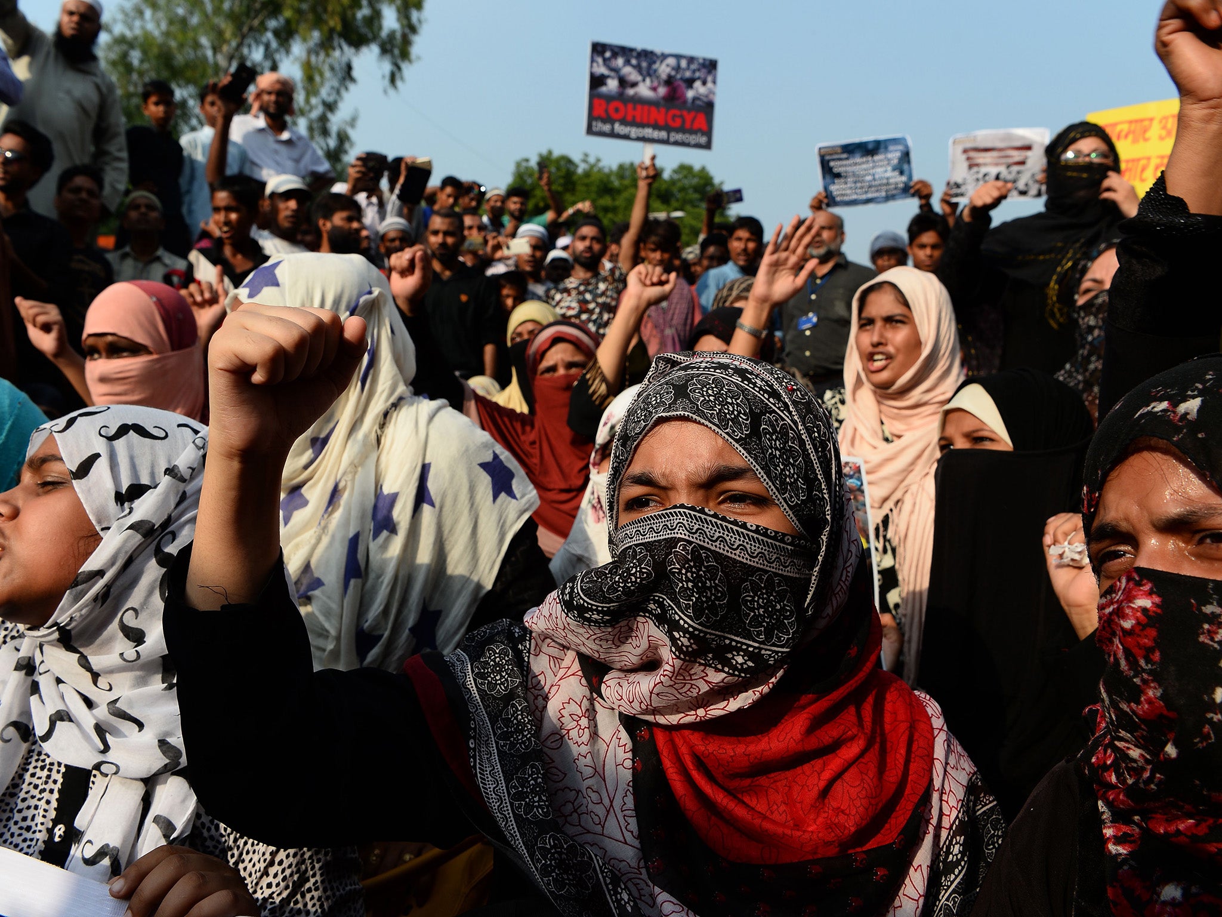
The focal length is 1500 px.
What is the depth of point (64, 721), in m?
2.38
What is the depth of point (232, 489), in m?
2.14
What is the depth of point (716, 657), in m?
2.32
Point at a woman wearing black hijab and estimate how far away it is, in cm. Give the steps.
Position in the image: (1005, 578)
Endpoints: (1005, 373), (1008, 817)
Size in the image = √((1008 − 1005)² + (817 − 373)²) = 444 px
Physical size ≈ 87.4 cm
Distance = focal length × physical size ÷ size in the image = 1500 × 87.4 ÷ 444 = 295.3 cm
